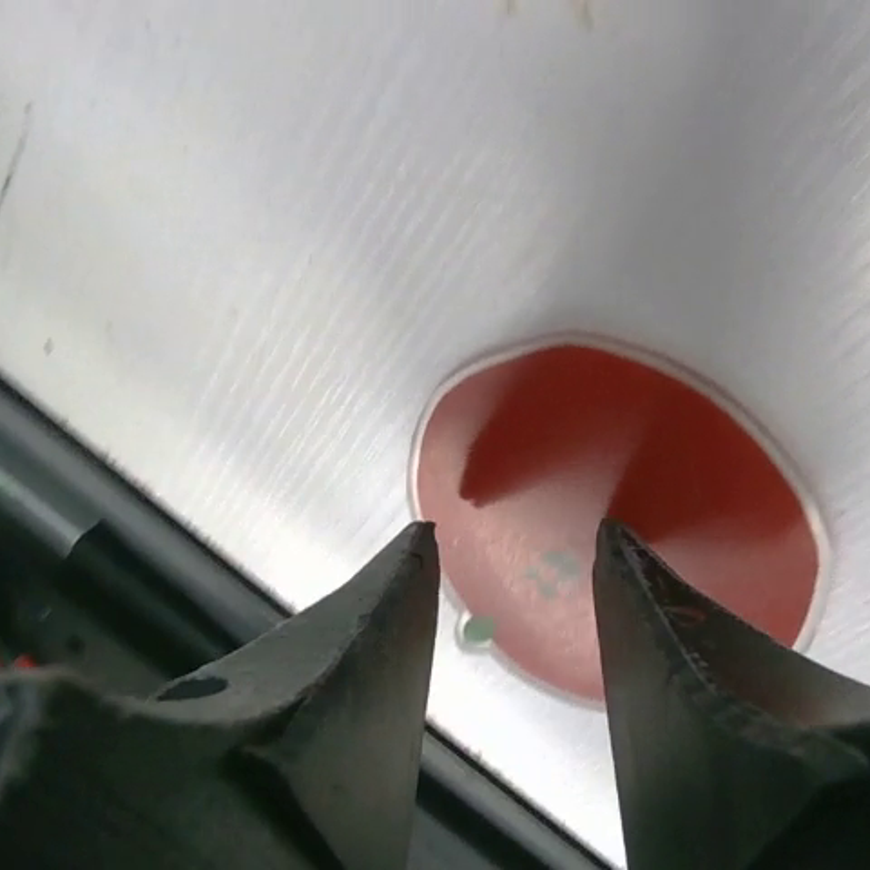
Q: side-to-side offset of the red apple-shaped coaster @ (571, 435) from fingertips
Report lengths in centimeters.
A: right by 1.0cm
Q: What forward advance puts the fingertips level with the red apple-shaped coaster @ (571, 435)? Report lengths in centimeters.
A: 1.3cm
